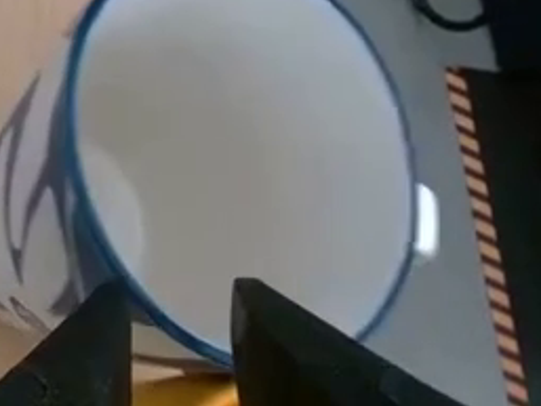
Operator: Guess how far the spot at (523, 91) is from the lens.
A: 1.29 metres B: 2.44 metres
Robot: B: 2.44 metres
Operator: Which one is closer up, the spot at (198, 53) or the spot at (512, 141)?
A: the spot at (512, 141) B: the spot at (198, 53)
Robot: B: the spot at (198, 53)
Operator: Please report the distance between the lens and the spot at (245, 371).
A: 0.06 metres B: 0.10 metres
Robot: B: 0.10 metres
Operator: How far are the spot at (245, 371) and the spot at (523, 91) from each other?
A: 1.21 metres B: 2.51 metres
Robot: B: 2.51 metres
Operator: delta depth the spot at (491, 30) vs the spot at (325, 51)?
A: 2.26 metres B: 0.61 metres C: 1.18 metres D: 4.33 metres
Robot: A: 2.26 metres
Operator: Could you estimate how far the spot at (377, 66) is from the camera?
A: 0.25 metres B: 0.16 metres
Robot: B: 0.16 metres
